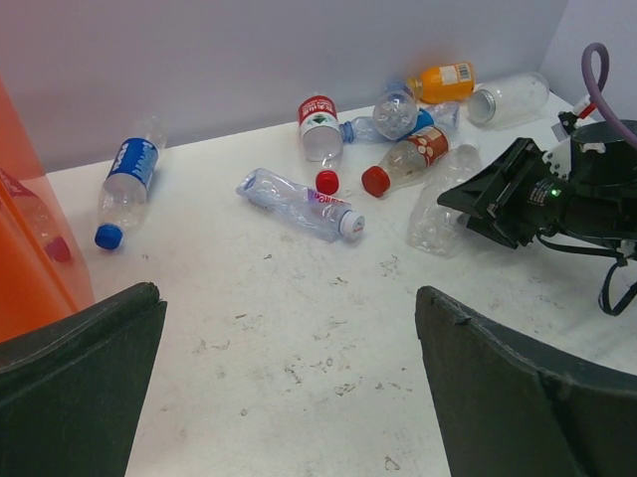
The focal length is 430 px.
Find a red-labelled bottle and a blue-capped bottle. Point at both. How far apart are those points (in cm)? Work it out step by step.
Red-labelled bottle: pixel (416, 153), depth: about 61.6 cm
Blue-capped bottle: pixel (122, 198), depth: about 57.1 cm
Difference across the image: about 40.8 cm
Depth difference = 61.6 - 57.1 = 4.5 cm
Total distance = sqrt(difference across the image^2 + depth difference^2) = sqrt(40.8^2 + 4.5^2) = 41.0 cm
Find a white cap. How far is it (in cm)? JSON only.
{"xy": [351, 224], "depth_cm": 53.1}
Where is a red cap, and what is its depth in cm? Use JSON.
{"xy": [375, 178], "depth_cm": 60.2}
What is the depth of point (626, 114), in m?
0.760
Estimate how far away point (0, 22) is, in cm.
51.8
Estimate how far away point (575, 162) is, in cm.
38.8
